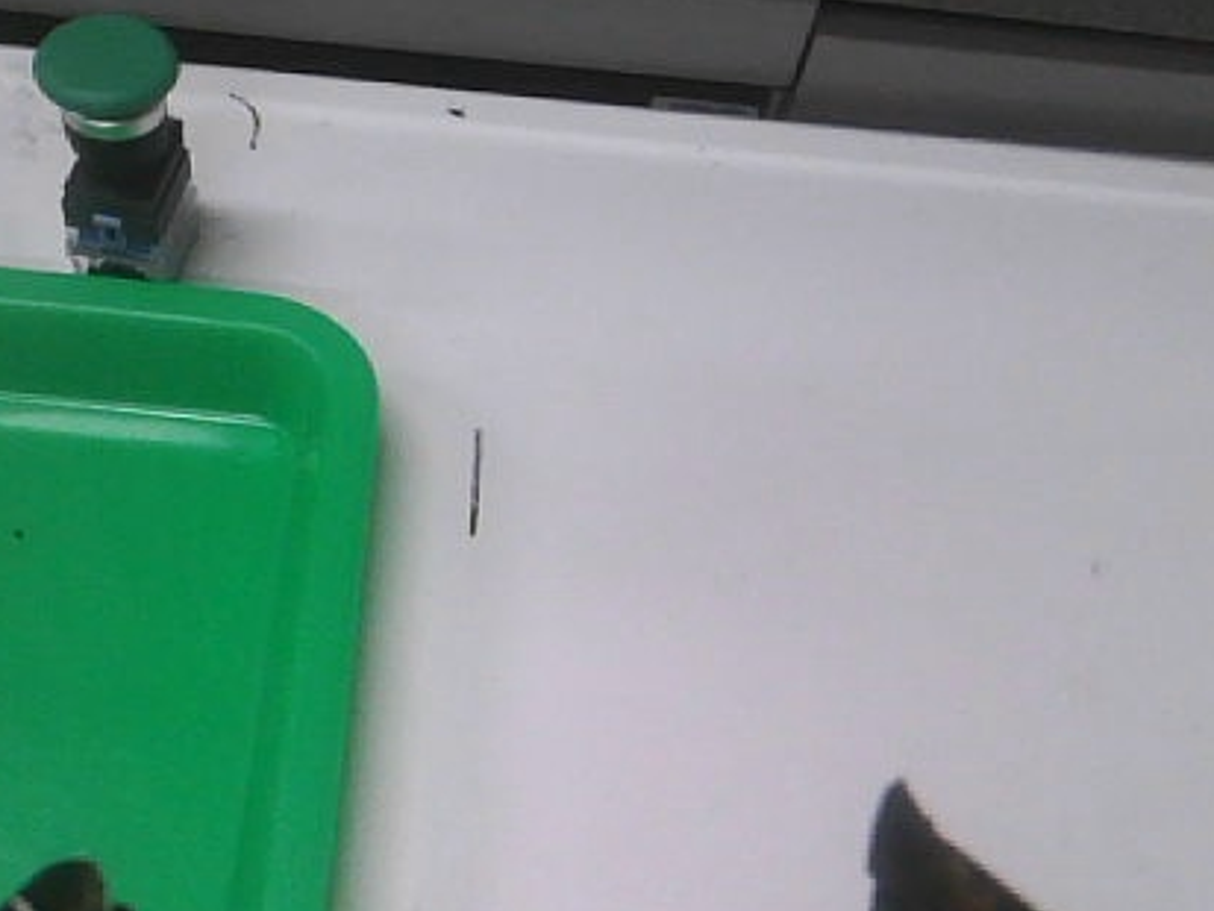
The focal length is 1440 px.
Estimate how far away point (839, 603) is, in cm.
40.5
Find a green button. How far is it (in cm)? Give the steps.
Location: (104, 66)
Edge pixels: (36, 67), (177, 67)
Span in the image = 177 - 36 = 141 px
Actual span ~ 3.6 cm
Distance from the camera = focal length * actual span / span in the image = 1440 * 3.6 / 141 = 36.8 cm
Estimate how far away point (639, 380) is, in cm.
44.4
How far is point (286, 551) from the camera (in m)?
0.396
